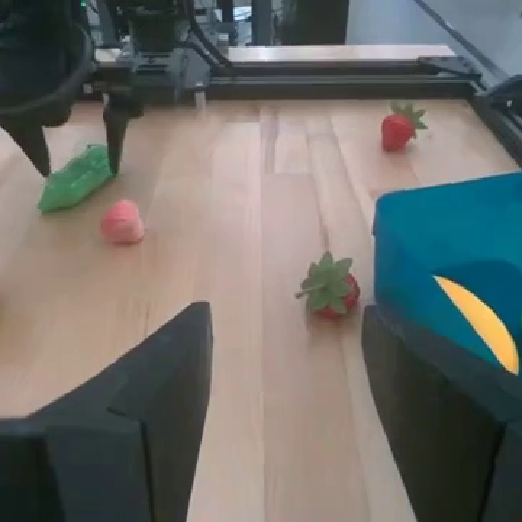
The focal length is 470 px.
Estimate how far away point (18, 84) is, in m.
0.284
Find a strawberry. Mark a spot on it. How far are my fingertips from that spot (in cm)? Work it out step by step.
Where the fingertips would meet: pixel (286, 339), depth ≈ 10.9 cm
Strawberry: pixel (331, 289), depth ≈ 29.3 cm
Ahead = object depth − fingertip depth = 29.3 − 10.9 = 18.4 cm
Right of the fingertips ≈ 4.6 cm
Down from the fingertips ≈ 0.0 cm
Total distance = √(ahead² + right² + down²) = √(18.4² + 4.6² + 0.0²) = 19.0 cm
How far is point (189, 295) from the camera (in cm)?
32.3
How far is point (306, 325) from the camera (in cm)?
30.2
